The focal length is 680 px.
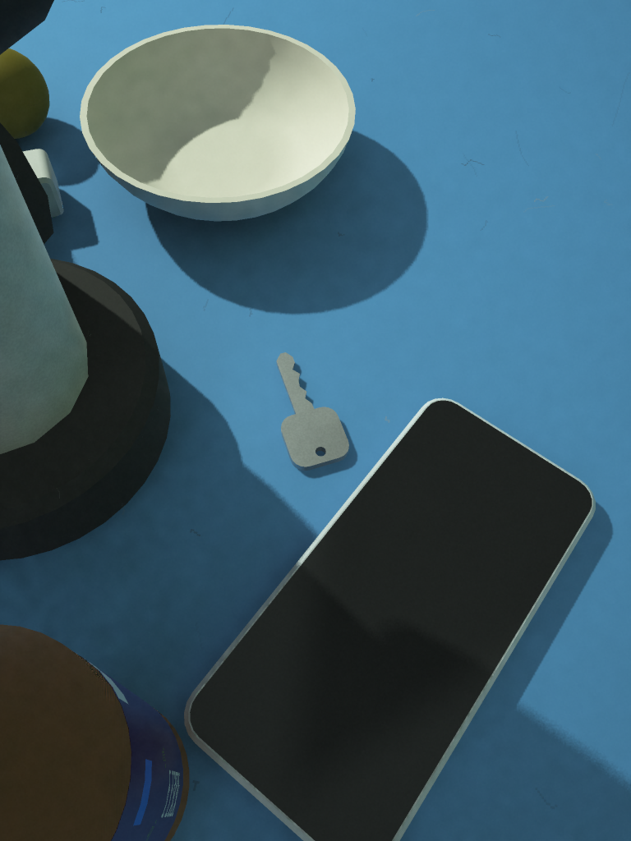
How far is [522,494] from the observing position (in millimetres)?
246

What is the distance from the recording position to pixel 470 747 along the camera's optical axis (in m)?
0.212

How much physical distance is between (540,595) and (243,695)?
0.336 feet

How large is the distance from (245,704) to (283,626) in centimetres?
2.6

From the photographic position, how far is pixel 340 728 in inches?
8.12

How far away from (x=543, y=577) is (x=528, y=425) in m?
0.064

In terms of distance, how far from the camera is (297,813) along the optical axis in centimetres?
19.5

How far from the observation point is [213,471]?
25.5cm

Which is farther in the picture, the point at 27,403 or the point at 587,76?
the point at 587,76

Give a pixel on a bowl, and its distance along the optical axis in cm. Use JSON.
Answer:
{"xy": [218, 121], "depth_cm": 34.6}

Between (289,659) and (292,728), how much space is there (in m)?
0.020

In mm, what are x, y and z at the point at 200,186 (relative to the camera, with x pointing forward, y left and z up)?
(322, 55, 111)

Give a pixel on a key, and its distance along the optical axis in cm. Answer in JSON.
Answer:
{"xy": [309, 425], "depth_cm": 26.2}

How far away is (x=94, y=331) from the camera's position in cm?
24.2

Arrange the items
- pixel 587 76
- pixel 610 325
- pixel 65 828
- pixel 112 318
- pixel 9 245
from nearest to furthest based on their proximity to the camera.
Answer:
1. pixel 65 828
2. pixel 9 245
3. pixel 112 318
4. pixel 610 325
5. pixel 587 76

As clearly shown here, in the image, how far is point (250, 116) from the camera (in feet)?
1.137

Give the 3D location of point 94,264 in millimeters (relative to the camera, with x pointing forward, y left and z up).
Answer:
(302, 98, 69)

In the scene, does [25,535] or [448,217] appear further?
[448,217]

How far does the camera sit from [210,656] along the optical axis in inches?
8.77
